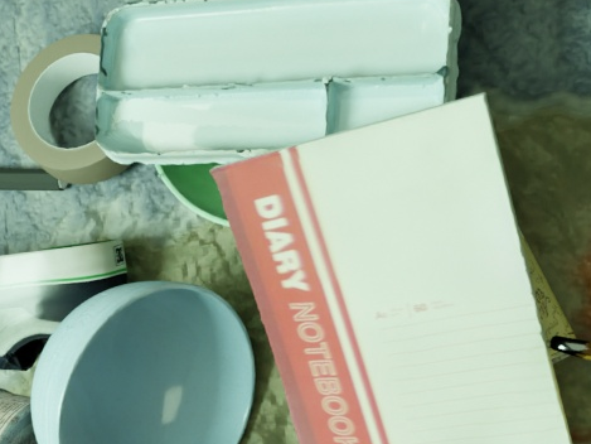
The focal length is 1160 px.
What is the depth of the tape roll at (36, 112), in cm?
76.7
